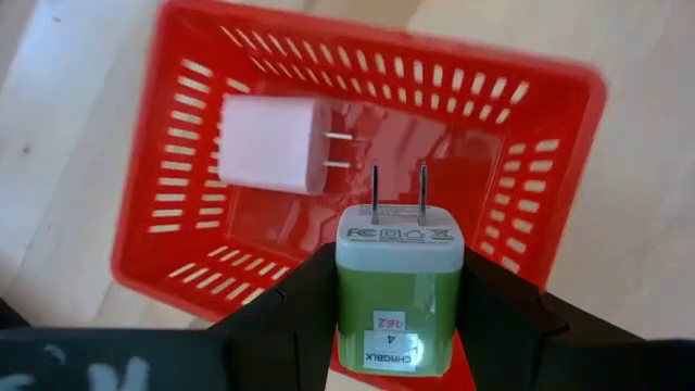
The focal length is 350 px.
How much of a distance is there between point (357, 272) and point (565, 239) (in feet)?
0.382

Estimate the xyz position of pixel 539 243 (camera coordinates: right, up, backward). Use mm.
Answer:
(60, -14, -112)

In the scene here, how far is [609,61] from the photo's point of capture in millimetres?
149

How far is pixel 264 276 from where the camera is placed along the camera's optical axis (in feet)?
0.513

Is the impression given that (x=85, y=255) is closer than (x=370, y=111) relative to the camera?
No

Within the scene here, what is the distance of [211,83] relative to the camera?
0.149 m

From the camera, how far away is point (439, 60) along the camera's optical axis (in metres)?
0.112

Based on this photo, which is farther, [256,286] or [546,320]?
[256,286]

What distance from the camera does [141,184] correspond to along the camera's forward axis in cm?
13.2

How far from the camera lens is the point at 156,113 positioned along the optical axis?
131 mm

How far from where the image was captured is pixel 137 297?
0.656 ft

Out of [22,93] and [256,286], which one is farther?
[22,93]

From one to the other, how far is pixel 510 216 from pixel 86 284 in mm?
234

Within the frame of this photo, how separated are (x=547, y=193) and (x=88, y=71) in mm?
245

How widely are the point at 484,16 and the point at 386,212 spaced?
116mm

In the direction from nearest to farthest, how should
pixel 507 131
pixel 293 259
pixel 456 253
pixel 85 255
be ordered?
pixel 456 253
pixel 507 131
pixel 293 259
pixel 85 255

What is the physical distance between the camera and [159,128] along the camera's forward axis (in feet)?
0.439

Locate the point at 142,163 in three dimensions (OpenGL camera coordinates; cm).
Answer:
(-7.8, 1.4, -13.1)

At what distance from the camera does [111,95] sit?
0.655 feet

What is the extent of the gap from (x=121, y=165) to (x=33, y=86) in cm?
7.9

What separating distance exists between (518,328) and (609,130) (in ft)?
0.423

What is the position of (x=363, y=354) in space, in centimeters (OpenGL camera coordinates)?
(0.3, -3.9, -8.8)

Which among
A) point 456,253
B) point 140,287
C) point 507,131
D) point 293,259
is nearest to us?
point 456,253
